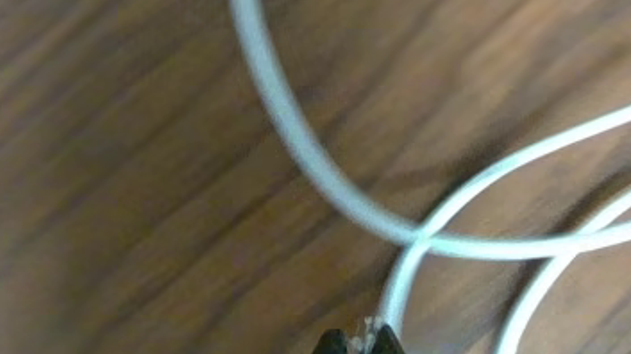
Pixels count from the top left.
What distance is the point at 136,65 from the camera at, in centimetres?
~11.9 cm

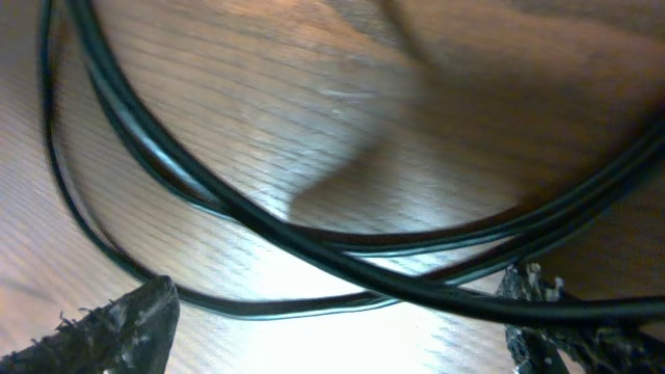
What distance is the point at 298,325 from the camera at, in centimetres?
~13.2 cm

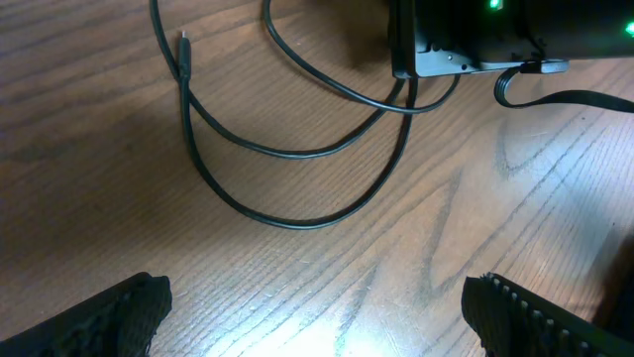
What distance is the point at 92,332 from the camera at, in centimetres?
~6.8 cm

